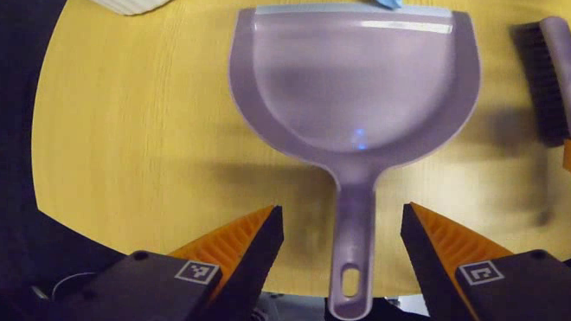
which of the point at (186, 201) and the point at (151, 269) does the camera see from farther away
Answer in a sentence.
It's the point at (186, 201).

What depth does the camera see the desktop seen at (132, 125) at? Tell me briefly.
26.3 cm from the camera.

Camera distance of the point at (157, 71)? Tell me briefly.
Depth: 25.3 cm.

Which is the more faraway one, the point at (226, 260) or the point at (168, 15)? Tell me briefly.
the point at (168, 15)

